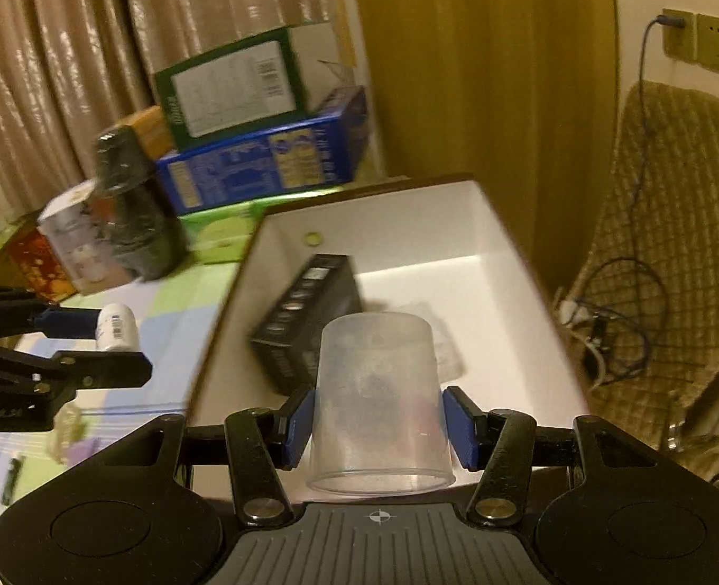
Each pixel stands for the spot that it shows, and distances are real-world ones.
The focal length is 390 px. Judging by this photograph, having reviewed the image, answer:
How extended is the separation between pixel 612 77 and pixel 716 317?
0.506 metres

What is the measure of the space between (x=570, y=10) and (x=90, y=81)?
1636 millimetres

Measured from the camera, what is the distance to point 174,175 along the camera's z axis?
508 mm

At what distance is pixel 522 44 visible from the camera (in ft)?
1.839

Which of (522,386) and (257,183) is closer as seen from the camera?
(522,386)

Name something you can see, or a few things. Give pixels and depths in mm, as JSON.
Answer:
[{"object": "dark wrapped bottle", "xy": [132, 208], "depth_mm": 533}, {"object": "upside-down translucent cup", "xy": [378, 404], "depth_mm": 124}]

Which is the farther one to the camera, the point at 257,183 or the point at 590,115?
the point at 590,115

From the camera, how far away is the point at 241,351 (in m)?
0.323

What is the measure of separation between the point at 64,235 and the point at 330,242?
490 millimetres

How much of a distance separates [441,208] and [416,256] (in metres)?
0.070

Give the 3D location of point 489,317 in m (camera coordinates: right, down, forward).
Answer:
(0.136, 0.026, 0.398)

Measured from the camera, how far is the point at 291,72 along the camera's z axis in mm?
411

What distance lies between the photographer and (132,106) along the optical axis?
1.257 metres

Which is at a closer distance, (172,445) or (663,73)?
(172,445)

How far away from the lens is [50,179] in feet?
4.501

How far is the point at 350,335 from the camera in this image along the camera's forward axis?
0.142 meters

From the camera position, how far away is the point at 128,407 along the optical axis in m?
0.404

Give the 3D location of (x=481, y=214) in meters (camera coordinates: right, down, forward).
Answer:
(0.131, -0.084, 0.408)
